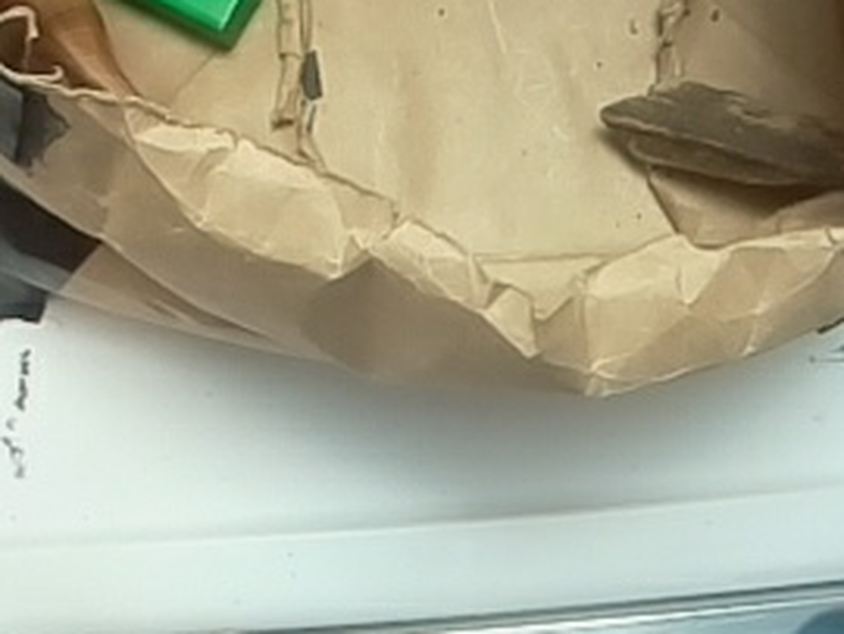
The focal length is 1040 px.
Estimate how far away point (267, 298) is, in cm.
20.7
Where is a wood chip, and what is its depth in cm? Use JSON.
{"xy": [736, 142], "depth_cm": 27.6}
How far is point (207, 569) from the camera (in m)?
0.297
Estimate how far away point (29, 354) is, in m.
0.305
